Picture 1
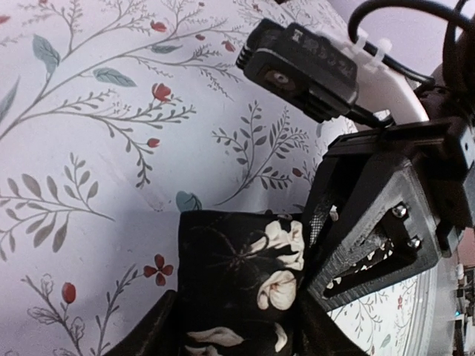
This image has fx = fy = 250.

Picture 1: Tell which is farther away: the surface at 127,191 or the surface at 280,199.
The surface at 280,199

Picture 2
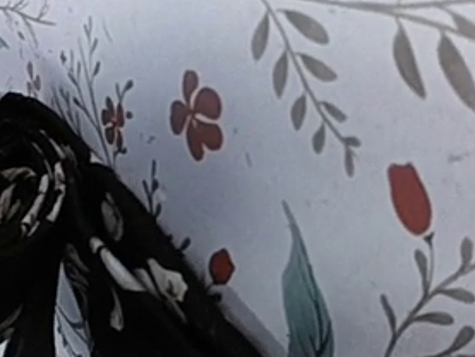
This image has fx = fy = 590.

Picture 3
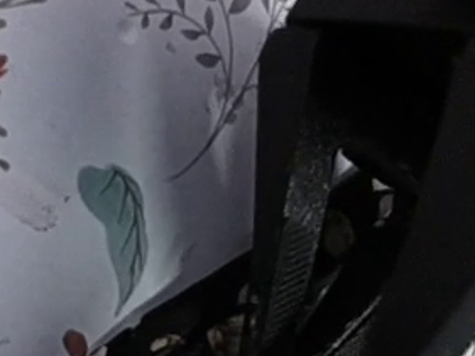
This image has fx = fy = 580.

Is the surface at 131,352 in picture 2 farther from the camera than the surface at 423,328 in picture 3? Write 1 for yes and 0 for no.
1

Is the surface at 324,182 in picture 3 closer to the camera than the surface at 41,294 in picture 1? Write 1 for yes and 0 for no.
0

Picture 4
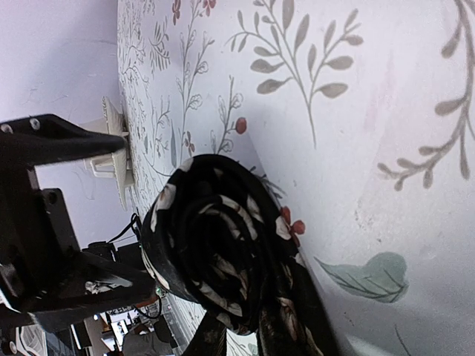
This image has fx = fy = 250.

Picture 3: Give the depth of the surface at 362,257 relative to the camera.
129 mm

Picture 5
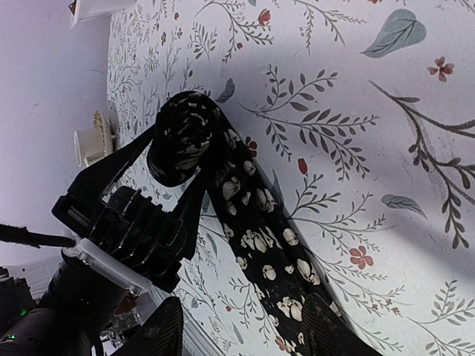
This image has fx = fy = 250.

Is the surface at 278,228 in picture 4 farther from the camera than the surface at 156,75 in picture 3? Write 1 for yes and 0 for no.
0

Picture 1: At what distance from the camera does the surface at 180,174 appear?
118 mm

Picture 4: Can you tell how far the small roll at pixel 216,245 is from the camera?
84 mm

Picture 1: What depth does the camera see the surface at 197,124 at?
132 mm

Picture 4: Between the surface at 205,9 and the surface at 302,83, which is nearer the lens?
The surface at 302,83

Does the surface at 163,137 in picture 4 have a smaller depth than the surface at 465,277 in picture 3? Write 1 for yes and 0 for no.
0

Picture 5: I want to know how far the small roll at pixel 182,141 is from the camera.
177 mm

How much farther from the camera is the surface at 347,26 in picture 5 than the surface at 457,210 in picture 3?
37 mm

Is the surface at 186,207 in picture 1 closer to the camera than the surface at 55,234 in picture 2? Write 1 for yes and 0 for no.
1

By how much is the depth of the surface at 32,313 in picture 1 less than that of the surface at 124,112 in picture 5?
382 mm

